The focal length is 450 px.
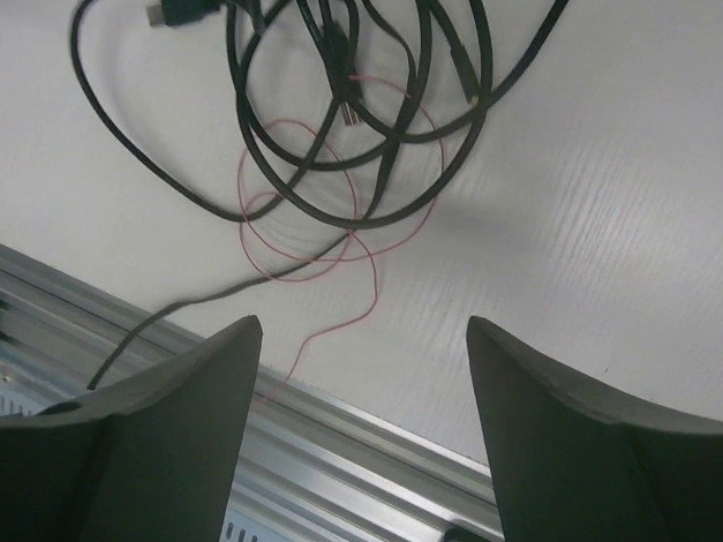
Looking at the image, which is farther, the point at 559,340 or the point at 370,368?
the point at 370,368

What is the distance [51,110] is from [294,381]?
26.3cm

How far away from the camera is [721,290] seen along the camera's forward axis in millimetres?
230

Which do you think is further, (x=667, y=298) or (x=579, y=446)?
(x=667, y=298)

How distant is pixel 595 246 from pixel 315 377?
0.19 meters

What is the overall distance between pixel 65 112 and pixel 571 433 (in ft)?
1.23

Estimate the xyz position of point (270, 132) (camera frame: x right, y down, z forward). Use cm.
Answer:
(-5.7, -8.7, 27.6)

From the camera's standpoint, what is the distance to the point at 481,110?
0.23 m

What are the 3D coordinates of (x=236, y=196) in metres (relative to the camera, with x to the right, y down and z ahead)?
(-0.082, -0.049, 0.292)

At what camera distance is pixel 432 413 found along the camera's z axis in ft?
0.94

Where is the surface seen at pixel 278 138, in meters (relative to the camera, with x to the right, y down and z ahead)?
(-0.051, -0.082, 0.276)

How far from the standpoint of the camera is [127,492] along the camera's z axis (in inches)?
2.61

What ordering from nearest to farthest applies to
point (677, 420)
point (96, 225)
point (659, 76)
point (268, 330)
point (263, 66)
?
1. point (677, 420)
2. point (659, 76)
3. point (263, 66)
4. point (268, 330)
5. point (96, 225)

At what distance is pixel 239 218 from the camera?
0.957ft

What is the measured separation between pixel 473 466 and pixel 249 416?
161mm

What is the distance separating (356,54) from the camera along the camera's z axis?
0.25 metres

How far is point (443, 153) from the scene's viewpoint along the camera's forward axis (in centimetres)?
25.2

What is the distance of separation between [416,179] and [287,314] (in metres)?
0.12

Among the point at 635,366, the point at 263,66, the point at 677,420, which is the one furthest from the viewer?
the point at 263,66

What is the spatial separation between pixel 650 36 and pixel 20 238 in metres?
0.45

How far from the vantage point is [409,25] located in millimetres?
242

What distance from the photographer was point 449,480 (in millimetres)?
292

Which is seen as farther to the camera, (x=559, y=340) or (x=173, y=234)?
(x=173, y=234)
